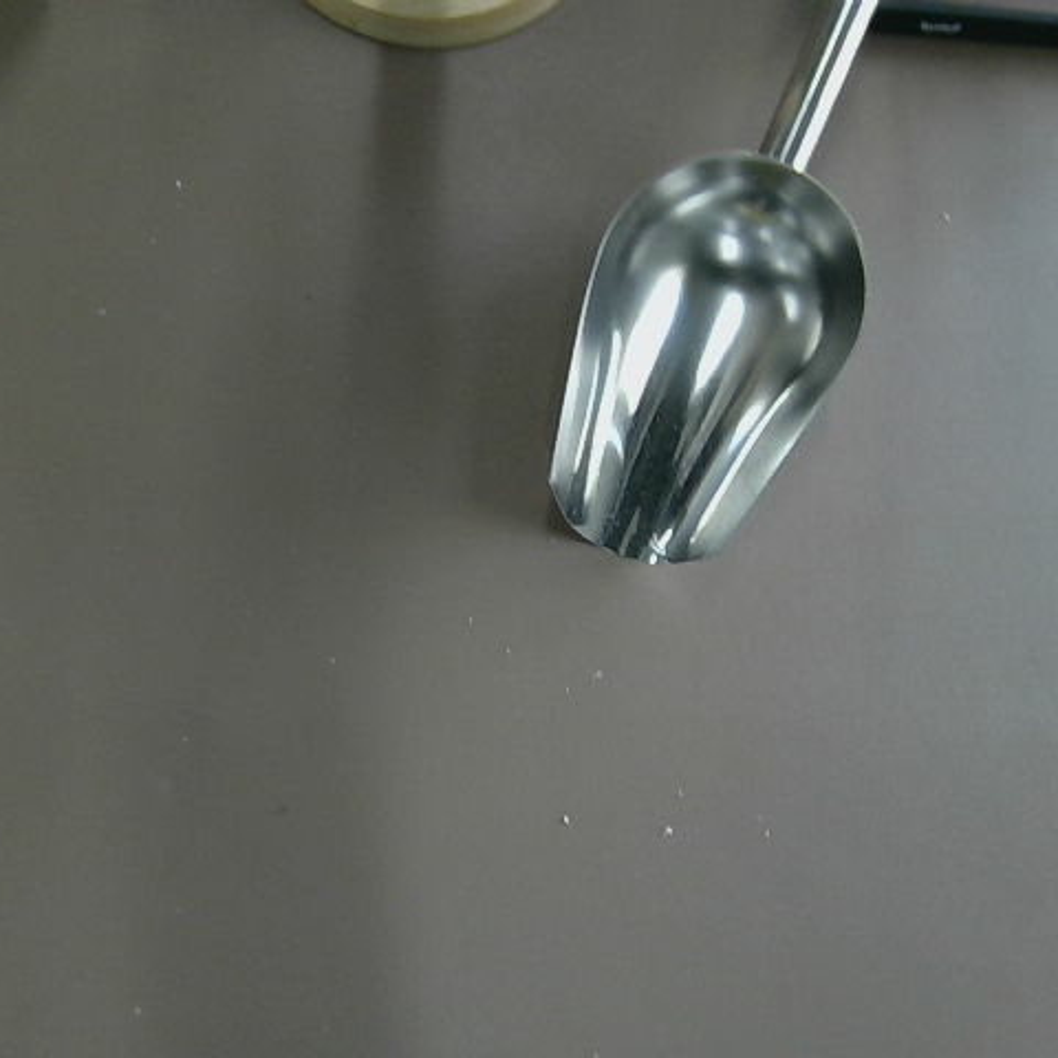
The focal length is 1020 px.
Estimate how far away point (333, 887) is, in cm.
38.1
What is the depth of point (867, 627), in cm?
39.7
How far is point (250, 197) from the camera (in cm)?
39.4
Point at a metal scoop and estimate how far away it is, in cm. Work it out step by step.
Position in the image: (706, 397)
Opposite edges: (600, 245), (862, 304)
Span in pixels = √((862 − 600)² + (304 − 245)²) = 269 px
True span ≈ 9.5 cm
Depth = focal length × true span ÷ span in pixels = 1020 × 9.5 ÷ 269 = 36.0 cm
